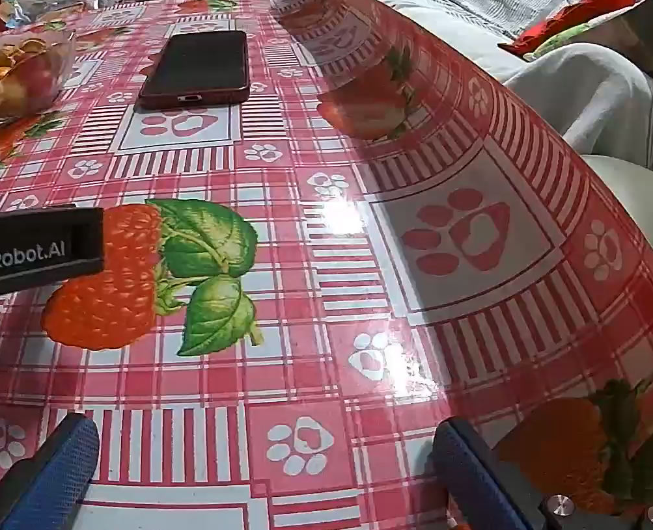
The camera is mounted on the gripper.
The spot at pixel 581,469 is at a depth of 3 inches.
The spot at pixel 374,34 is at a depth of 11 inches.
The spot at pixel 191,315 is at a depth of 5 inches.
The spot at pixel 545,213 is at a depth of 5 inches.
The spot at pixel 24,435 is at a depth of 4 inches.
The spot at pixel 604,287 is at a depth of 4 inches.
